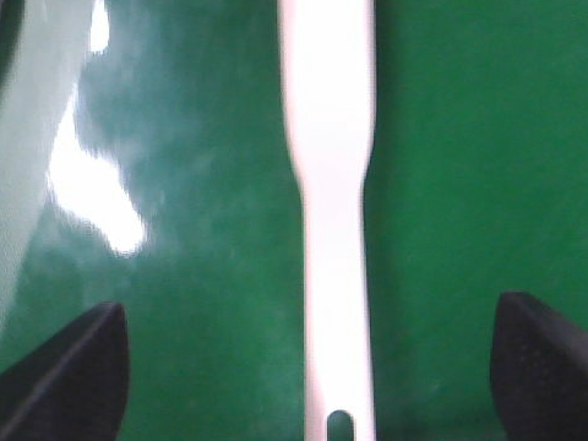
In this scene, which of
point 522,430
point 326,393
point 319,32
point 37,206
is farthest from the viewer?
point 37,206

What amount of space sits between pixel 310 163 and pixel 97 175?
0.117 metres

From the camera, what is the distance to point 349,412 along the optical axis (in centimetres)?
23.1

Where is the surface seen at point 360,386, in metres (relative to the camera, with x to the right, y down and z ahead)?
(0.025, 0.062, 0.232)

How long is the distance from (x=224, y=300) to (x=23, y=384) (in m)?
0.213

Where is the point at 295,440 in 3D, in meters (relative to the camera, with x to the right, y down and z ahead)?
(0.001, 0.105, 0.298)

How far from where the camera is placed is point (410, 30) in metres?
0.312

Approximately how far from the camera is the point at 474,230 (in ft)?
1.010

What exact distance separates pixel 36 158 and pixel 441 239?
0.668 ft

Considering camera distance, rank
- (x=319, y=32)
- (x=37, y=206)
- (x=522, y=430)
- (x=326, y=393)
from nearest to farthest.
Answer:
(x=522, y=430)
(x=326, y=393)
(x=319, y=32)
(x=37, y=206)

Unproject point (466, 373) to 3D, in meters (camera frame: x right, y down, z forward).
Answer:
(0.085, 0.075, 0.305)

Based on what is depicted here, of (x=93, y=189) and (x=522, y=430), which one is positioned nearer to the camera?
(x=522, y=430)

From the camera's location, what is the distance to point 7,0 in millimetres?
301

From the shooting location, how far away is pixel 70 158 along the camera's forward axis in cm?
29.9

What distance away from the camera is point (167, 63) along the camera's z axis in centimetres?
30.4

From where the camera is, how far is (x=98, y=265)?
0.298 m

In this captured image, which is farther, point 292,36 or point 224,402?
point 224,402

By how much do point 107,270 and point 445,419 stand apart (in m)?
0.179

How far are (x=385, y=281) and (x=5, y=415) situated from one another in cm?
24.0

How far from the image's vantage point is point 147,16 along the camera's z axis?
0.305 metres

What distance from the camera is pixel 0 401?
0.084m

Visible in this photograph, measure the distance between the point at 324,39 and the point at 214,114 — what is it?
7.8 cm

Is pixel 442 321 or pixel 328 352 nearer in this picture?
pixel 328 352
